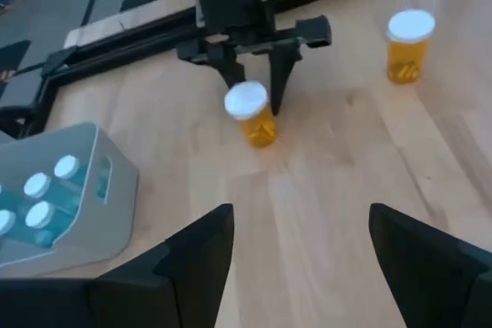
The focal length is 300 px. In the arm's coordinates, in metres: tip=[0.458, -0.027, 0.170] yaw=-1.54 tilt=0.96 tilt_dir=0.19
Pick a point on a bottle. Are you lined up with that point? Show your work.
Bottle: pixel (247, 104)
Where the gripper would land if lowered straight down: (337, 301)
Gap right in the image ≈ -0.065 m
Gap up in the image ≈ 0.176 m
Image right, in the arm's axes = (cos(yaw), sin(yaw)) = (cos(-1.54), sin(-1.54)) = (0.031, -1.000)
Image up, in the arm's axes = (-sin(yaw), cos(yaw)) = (1.000, 0.031)
Move = gap right · image right + gap up · image up = -0.065 · (0.031, -1.000) + 0.176 · (1.000, 0.031) = (0.174, 0.070) m
Target = tip + move = (0.458, -0.027) + (0.174, 0.070) = (0.632, 0.043) m
Length of the move = √(0.174² + 0.070²) = 0.188 m
Lined up (within 0.02 m)? 0.188 ≥ 0.02, so no
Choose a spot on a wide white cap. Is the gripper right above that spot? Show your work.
Wide white cap: pixel (2, 220)
Where the gripper would land if lowered straight down: (337, 301)
Gap right in the image ≈ -0.325 m
Gap up in the image ≈ 0.080 m
Image right, in the arm's axes = (cos(yaw), sin(yaw)) = (cos(-1.54), sin(-1.54)) = (0.031, -1.000)
Image up, in the arm's axes = (-sin(yaw), cos(yaw)) = (1.000, 0.031)
Move = gap right · image right + gap up · image up = -0.325 · (0.031, -1.000) + 0.080 · (1.000, 0.031) = (0.070, 0.327) m
Target = tip + move = (0.458, -0.027) + (0.070, 0.327) = (0.528, 0.300) m
Length of the move = √(0.070² + 0.327²) = 0.334 m
Lined up (within 0.02 m)? 0.334 ≥ 0.02, so no
